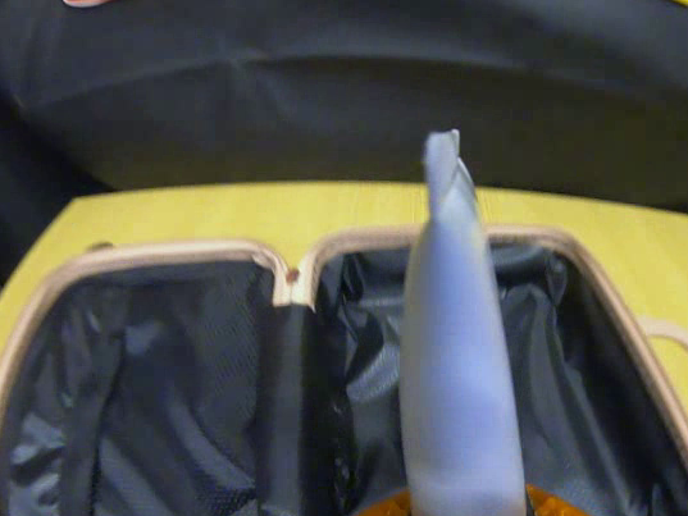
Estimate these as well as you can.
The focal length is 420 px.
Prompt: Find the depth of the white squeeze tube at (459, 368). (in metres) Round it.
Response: Roughly 0.09 m.

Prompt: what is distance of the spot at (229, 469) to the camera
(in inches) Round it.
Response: I'd say 7 in.

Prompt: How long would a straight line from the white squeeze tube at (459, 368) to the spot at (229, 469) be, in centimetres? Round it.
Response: Roughly 16 cm in a straight line.

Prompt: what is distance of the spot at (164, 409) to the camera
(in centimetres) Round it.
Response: That's 21 cm.

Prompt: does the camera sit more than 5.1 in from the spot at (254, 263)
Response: yes

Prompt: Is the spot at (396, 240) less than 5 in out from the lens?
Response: no

